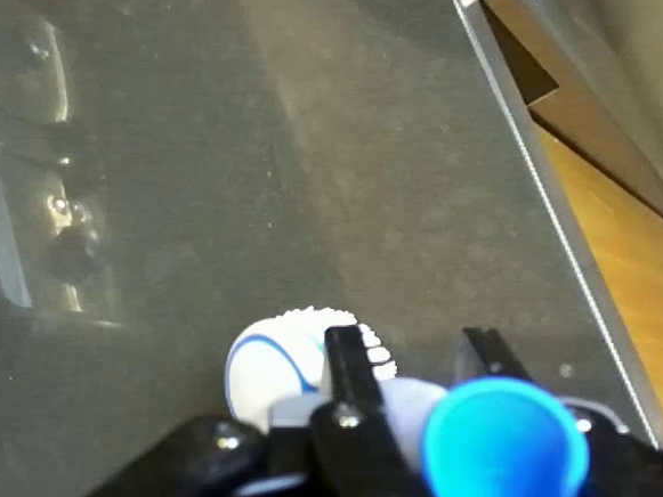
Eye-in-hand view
**Is the spot at pixel (x=194, y=431) set back farther from the camera than the spot at pixel (x=132, y=149)?**
no

**depth of the spot at pixel (x=50, y=438)**
41.8 centimetres

**What's the length of the vector from the spot at pixel (x=552, y=172) to the spot at pixel (x=194, y=431)?**
23.5 centimetres

**What's the camera's distance to the spot at pixel (x=552, y=172)?**
32.3 centimetres

**What's the depth of the spot at pixel (x=135, y=429) in this frame?**
38.9 centimetres

